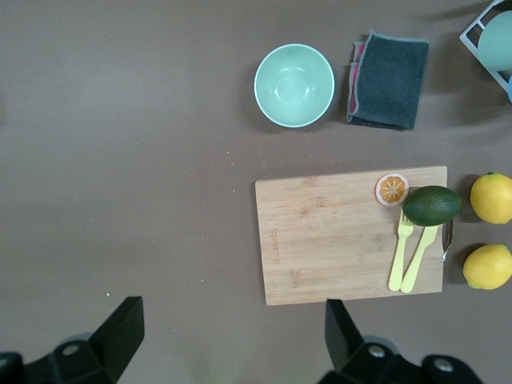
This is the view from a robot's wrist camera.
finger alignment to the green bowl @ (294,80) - 72 mm to the right / 201 mm up
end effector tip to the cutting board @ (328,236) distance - 409 mm
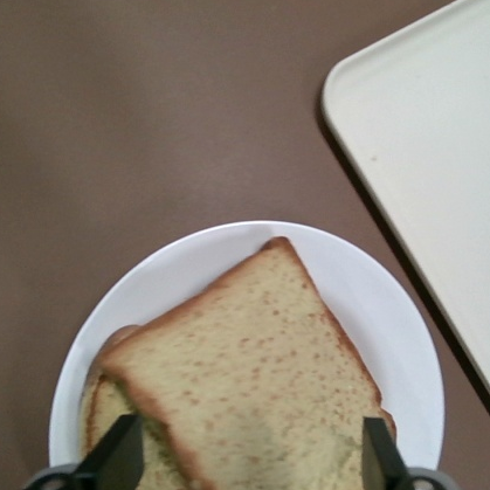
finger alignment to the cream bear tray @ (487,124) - 173 mm to the right / 152 mm up
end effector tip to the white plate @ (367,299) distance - 143 mm
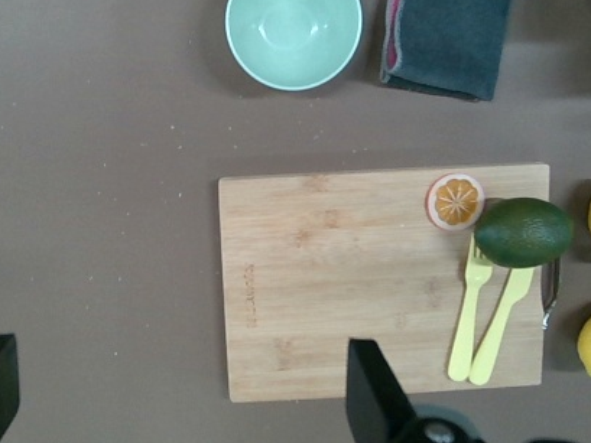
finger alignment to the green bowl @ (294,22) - 80 mm to the right / 135 mm up
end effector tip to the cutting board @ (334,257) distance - 416 mm
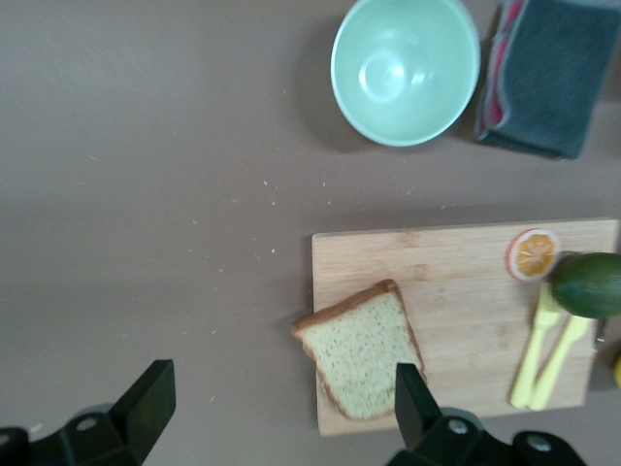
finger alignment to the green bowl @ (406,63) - 95 mm to the right / 191 mm up
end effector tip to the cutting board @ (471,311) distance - 304 mm
